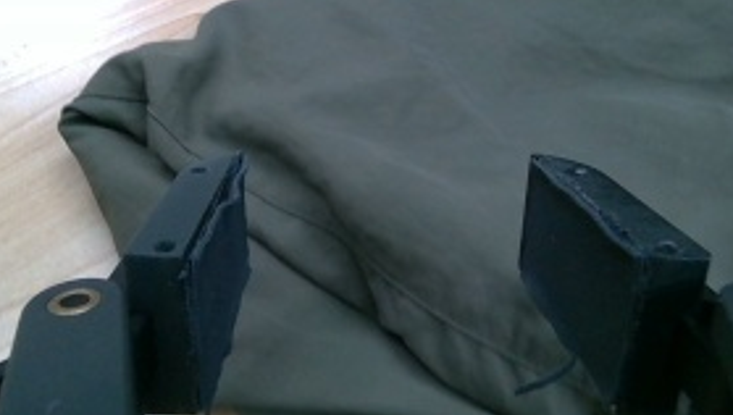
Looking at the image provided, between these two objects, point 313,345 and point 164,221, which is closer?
point 164,221

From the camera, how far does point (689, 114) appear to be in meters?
0.212

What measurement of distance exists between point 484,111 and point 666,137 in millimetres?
66

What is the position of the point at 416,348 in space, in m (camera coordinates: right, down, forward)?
(0.011, 0.032, 0.136)

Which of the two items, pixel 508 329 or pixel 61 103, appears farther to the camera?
pixel 61 103

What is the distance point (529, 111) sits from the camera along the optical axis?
0.695 ft

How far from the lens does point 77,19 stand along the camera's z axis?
0.207 metres

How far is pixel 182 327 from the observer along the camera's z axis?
0.070 m

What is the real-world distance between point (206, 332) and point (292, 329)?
0.065 m

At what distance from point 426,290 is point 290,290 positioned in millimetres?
37

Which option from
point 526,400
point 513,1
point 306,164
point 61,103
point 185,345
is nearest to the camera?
point 185,345

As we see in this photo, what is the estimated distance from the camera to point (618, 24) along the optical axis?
0.234 metres

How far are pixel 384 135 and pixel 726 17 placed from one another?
0.165 meters

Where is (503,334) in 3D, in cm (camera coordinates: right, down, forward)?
(2.9, 2.7, 12.7)

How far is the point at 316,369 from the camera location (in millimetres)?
130

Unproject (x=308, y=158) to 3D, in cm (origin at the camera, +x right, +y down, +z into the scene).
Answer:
(-1.7, -1.4, 16.2)

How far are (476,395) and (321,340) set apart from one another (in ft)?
0.120

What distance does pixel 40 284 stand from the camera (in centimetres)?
16.0

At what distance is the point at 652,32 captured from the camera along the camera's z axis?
0.235m

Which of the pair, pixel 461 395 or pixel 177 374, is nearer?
pixel 177 374

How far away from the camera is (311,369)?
0.425 feet

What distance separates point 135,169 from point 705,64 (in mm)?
220

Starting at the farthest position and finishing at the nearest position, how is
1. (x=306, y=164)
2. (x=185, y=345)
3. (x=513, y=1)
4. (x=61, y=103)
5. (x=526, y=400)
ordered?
(x=513, y=1) → (x=61, y=103) → (x=306, y=164) → (x=526, y=400) → (x=185, y=345)
